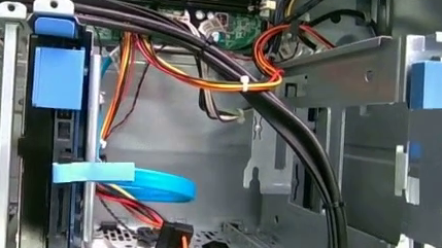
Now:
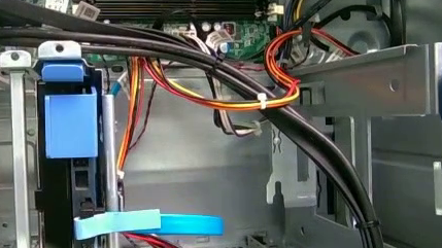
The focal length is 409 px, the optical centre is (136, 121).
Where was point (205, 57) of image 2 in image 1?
[195, 39]
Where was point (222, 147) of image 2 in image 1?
[205, 134]
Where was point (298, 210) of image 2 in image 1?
[273, 198]
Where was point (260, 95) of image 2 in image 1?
[243, 77]
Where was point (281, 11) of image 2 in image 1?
[273, 7]
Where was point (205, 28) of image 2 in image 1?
[199, 16]
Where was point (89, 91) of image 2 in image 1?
[78, 48]
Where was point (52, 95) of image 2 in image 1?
[42, 47]
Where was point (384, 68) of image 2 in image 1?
[361, 60]
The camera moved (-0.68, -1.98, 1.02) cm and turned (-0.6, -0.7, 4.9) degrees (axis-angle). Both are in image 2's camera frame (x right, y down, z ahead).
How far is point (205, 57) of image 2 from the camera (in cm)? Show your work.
Match in image 1: (195, 39)
Lens distortion: small
With the camera's turn undone = (195, 39) rotated by (0.6, 0.7, -4.9) degrees = (193, 29)
Parallax in y = 29 − 57 = -28 px
Pixels from centre = 29 − 121 = -92 px
Depth = (focal length × move down − pixels from centre × move ahead) ÷ parallax = (409 × (-1.98) − (-92) × 1.02) ÷ (-28) = (-809.82 − (-93.84)) ÷ (-28) = -715.98 ÷ (-28) = 25.6 cm
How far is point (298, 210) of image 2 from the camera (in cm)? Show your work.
Match in image 1: (273, 198)
Lens distortion: small
With the camera's turn undone = (273, 198) rotated by (0.6, 0.7, -4.9) degrees = (284, 182)
Parallax in y = 182 − 210 = -28 px
Pixels from centre = 182 − 121 = 61 px
Depth = (focal length × move down − pixels from centre × move ahead) ÷ parallax = (409 × (-1.98) − 61 × 1.02) ÷ (-28) = (-809.82 − 62.22) ÷ (-28) = -872.04 ÷ (-28) = 31.1 cm
